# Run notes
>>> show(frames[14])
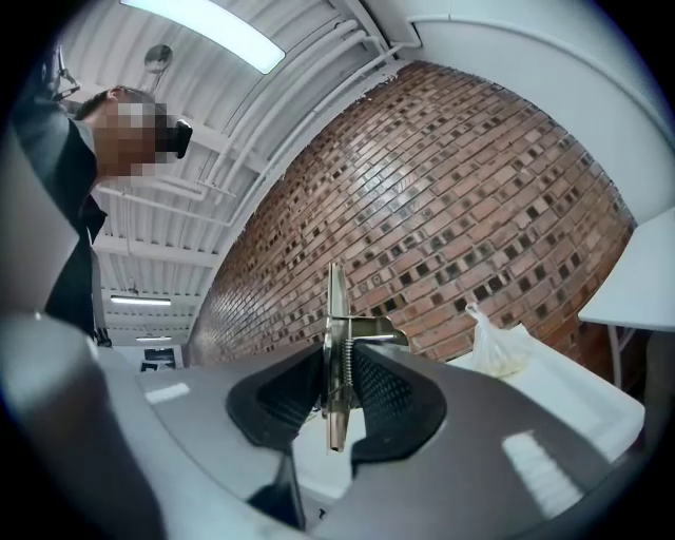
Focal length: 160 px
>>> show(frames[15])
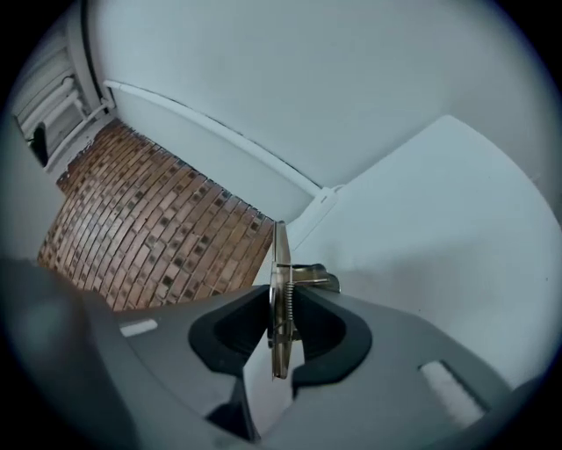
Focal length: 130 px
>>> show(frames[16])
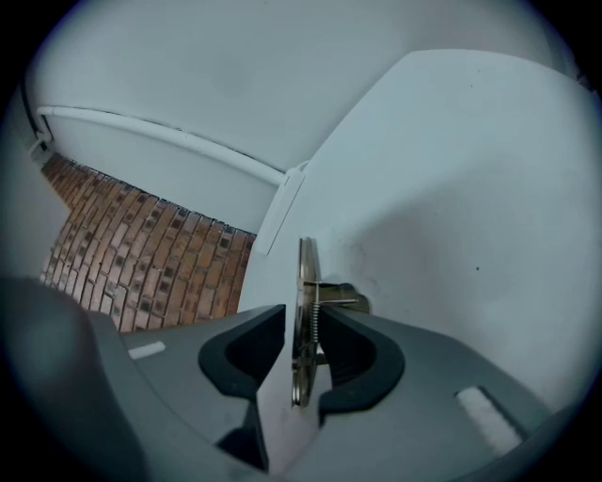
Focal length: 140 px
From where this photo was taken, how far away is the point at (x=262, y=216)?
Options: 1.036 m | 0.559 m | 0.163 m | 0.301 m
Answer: 0.559 m
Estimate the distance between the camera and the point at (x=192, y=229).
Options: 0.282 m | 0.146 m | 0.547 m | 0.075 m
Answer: 0.547 m
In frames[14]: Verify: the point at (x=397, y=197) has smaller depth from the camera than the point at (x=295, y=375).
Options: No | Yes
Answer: No
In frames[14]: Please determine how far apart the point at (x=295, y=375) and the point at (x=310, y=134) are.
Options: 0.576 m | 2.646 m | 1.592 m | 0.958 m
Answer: 1.592 m
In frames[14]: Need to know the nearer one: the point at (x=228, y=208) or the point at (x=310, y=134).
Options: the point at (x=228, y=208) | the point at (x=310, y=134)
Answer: the point at (x=310, y=134)
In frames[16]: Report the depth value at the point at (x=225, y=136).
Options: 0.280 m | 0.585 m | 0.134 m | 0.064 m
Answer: 0.280 m
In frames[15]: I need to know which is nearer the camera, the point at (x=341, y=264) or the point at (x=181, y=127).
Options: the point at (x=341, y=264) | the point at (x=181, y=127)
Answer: the point at (x=341, y=264)
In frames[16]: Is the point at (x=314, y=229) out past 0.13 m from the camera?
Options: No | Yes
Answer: Yes
